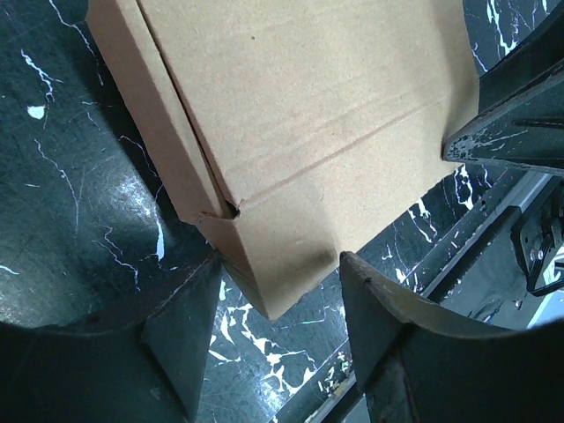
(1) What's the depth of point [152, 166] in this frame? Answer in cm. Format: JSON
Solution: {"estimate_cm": 16.0}
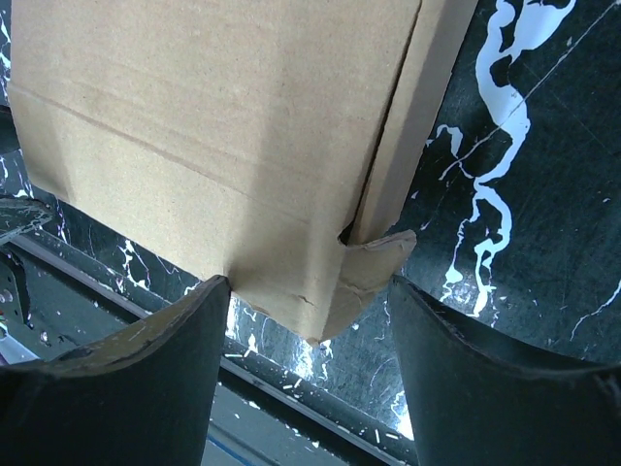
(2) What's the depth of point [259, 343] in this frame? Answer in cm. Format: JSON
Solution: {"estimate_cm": 23.9}
